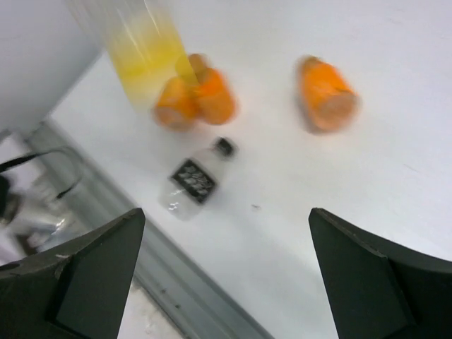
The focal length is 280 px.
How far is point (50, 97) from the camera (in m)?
0.719
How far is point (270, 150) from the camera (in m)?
0.426
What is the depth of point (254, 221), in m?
0.392
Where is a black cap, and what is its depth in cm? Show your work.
Position in the image: (223, 145)
Edge pixels: (216, 139), (234, 154)
Span in pixels = sqrt((234 - 216)**2 + (154 - 139)**2) = 23 px
Real span ~ 3.5 cm
Depth = focal length * real span / span in pixels = 280 * 3.5 / 23 = 42.6 cm
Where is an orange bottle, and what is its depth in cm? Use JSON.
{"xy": [330, 100], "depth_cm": 35.6}
